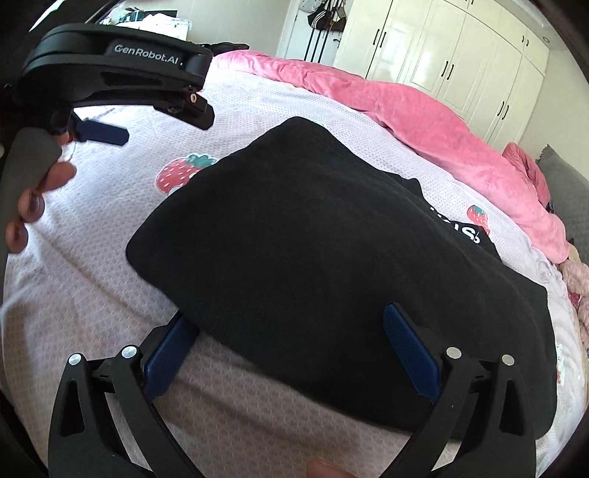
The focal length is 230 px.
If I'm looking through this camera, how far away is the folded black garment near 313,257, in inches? 4.9
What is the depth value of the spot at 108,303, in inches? 3.5
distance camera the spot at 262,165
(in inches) 6.3
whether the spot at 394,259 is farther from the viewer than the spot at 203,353 yes
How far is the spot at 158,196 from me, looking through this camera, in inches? 6.0
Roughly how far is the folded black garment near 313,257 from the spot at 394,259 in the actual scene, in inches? 2.2
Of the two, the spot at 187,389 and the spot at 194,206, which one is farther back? spot at 194,206
